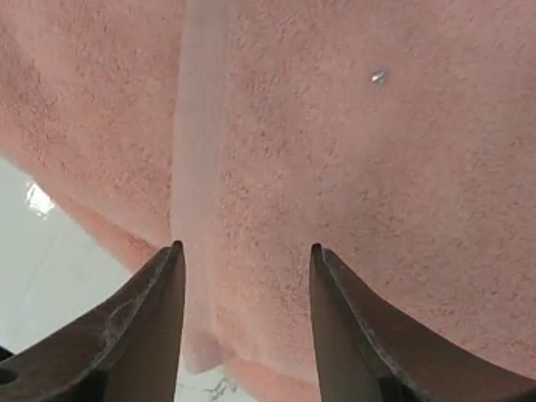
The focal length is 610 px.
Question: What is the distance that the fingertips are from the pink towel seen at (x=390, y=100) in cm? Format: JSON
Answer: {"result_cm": 7.3}

